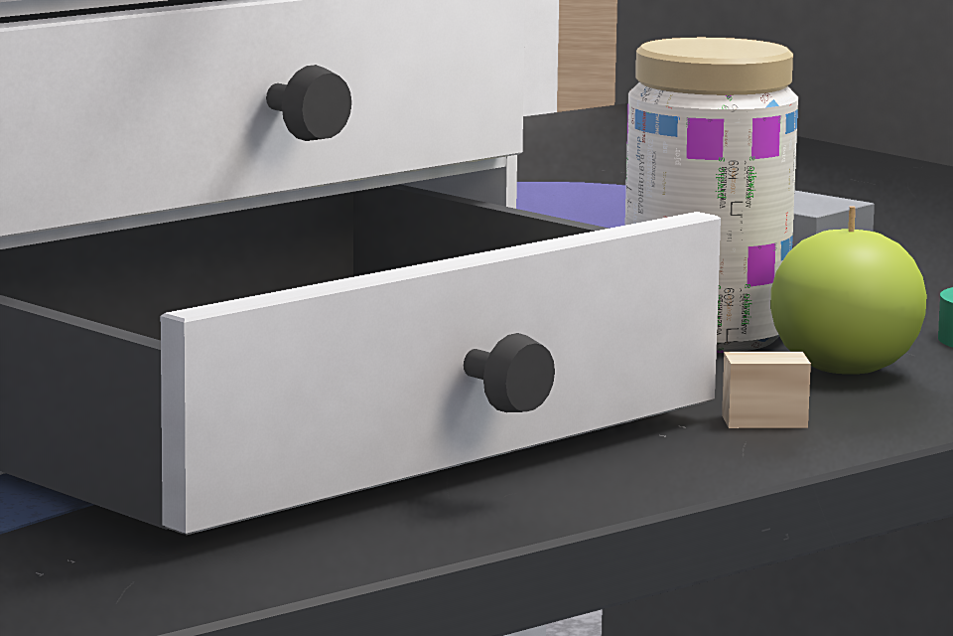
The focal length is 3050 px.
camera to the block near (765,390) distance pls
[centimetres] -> 115.0 centimeters
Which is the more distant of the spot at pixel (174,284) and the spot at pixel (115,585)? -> The spot at pixel (174,284)
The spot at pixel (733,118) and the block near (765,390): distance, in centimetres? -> 13.8 centimeters
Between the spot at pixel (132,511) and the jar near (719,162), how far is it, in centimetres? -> 34.0 centimeters
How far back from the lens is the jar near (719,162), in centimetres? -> 124.1 centimeters
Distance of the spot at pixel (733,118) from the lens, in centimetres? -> 123.7 centimeters
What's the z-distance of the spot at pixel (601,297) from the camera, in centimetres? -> 110.6 centimeters
